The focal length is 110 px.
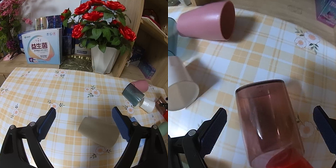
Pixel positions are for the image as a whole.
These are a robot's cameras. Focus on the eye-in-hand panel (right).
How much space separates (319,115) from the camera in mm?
85

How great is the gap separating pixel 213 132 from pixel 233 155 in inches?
3.62

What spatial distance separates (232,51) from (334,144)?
19.3 centimetres

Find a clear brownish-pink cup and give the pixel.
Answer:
(269, 121)

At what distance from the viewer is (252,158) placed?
10.1 cm

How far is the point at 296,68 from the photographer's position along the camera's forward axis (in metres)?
0.186

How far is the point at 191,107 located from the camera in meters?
0.163

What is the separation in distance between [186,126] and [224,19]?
0.642ft

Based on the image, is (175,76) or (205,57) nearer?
(175,76)

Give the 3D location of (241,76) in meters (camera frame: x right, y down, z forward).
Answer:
(-0.017, -0.011, 0.179)

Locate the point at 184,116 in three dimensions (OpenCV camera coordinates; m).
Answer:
(-0.116, 0.055, 0.158)

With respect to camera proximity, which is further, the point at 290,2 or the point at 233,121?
the point at 290,2

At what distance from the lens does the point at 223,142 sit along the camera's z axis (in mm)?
150

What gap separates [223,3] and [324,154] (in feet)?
1.014

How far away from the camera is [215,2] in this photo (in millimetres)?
262

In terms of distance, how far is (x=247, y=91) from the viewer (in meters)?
0.116

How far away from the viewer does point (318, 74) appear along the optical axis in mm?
184

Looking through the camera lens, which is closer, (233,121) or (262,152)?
(262,152)
